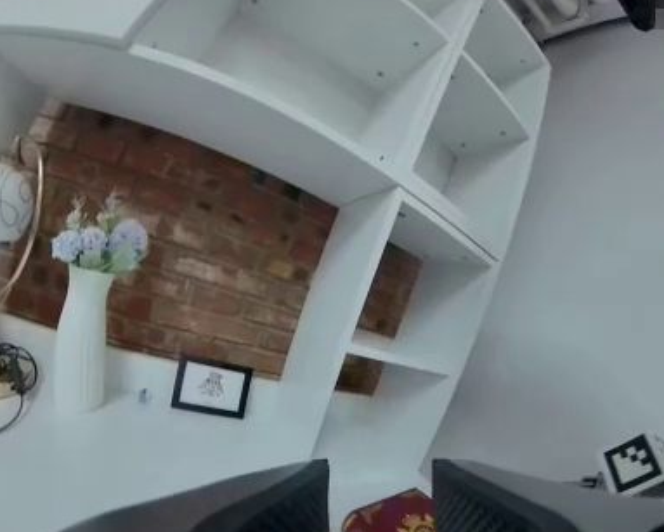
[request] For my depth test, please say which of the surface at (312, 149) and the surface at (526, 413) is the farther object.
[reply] The surface at (526, 413) lies farther out.
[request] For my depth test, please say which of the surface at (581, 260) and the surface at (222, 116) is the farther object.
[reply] The surface at (581, 260) lies farther out.
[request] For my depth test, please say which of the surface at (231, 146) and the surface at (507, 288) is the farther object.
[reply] The surface at (507, 288) lies farther out.
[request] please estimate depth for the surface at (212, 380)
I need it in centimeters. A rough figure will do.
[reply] Roughly 51cm.
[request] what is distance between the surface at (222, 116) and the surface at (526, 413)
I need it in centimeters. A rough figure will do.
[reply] About 96cm apart.
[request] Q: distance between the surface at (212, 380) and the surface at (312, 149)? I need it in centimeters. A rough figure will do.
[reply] Best guess: 48cm.
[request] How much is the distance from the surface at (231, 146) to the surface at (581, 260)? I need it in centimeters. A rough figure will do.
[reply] I'd say 93cm.
